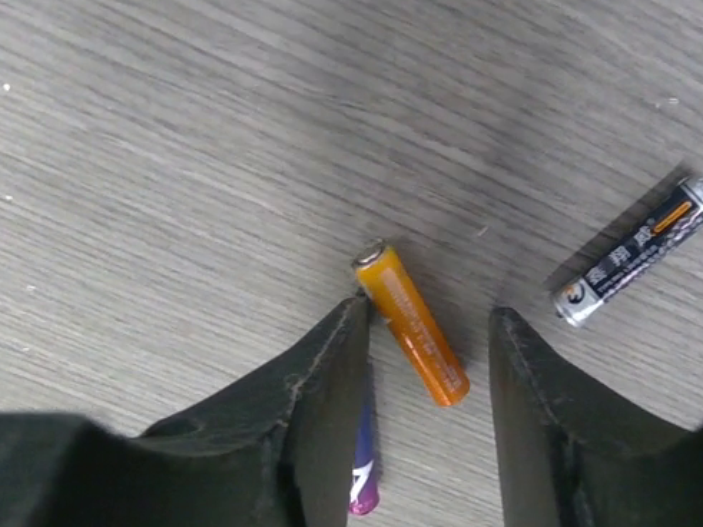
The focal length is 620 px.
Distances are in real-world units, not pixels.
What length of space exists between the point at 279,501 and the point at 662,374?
116 millimetres

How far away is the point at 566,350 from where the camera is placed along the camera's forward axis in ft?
0.49

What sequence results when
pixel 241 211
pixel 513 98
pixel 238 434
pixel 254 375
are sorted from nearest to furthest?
pixel 238 434 → pixel 254 375 → pixel 513 98 → pixel 241 211

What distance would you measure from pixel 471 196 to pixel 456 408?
0.06 m

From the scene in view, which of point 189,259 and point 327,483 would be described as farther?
point 189,259

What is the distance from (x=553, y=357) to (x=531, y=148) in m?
0.05

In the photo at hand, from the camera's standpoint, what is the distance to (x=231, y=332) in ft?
0.53

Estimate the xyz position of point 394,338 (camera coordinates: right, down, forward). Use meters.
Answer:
(0.011, 0.019, 0.155)

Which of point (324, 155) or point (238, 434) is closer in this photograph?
point (238, 434)

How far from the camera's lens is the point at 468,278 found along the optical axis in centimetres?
14.5

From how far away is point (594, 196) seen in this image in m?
0.13

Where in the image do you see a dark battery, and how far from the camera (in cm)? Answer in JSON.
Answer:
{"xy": [637, 249], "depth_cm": 12.7}

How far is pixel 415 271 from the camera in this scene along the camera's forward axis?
0.15 m

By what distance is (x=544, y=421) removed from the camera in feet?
0.25

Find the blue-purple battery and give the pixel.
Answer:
(362,474)

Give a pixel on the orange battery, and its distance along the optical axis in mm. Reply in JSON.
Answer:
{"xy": [410, 322], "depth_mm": 147}

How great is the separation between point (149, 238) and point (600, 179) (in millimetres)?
105

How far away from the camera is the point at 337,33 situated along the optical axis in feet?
0.41

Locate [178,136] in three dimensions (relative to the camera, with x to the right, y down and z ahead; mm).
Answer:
(-37, -28, 141)

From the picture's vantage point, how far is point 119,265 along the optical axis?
158mm
